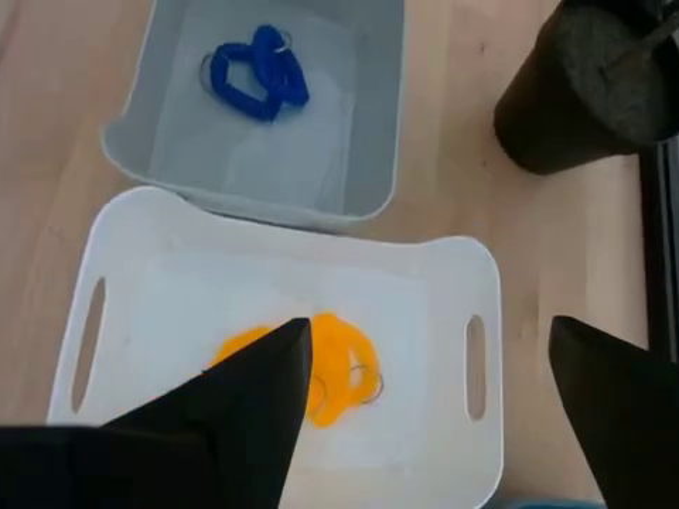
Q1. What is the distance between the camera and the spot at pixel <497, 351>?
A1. 0.236 m

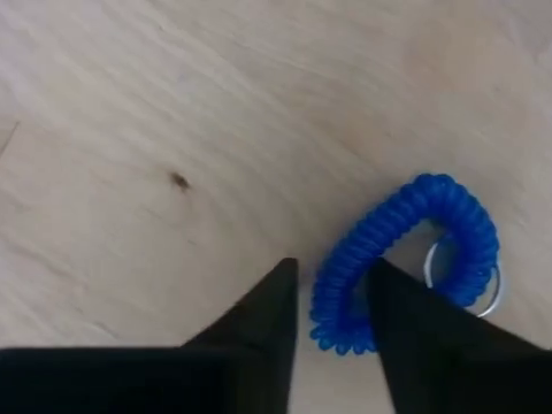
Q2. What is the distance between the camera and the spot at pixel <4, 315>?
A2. 0.108 m

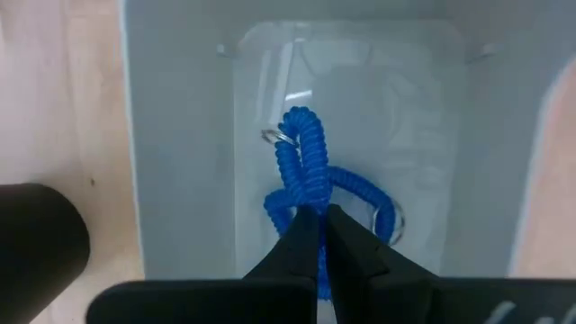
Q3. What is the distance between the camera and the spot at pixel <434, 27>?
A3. 0.145 m

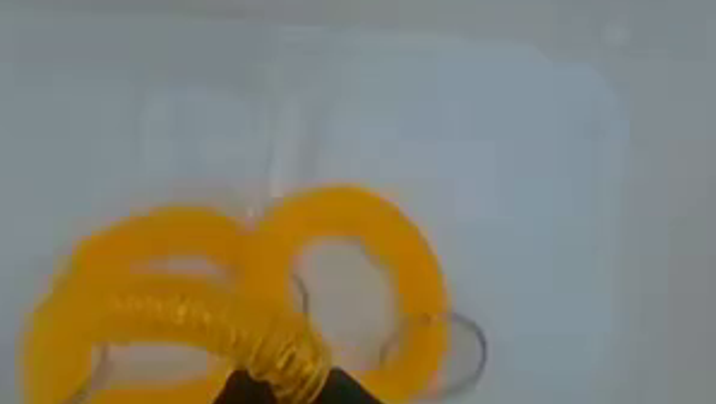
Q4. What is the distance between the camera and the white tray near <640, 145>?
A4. 0.204 m

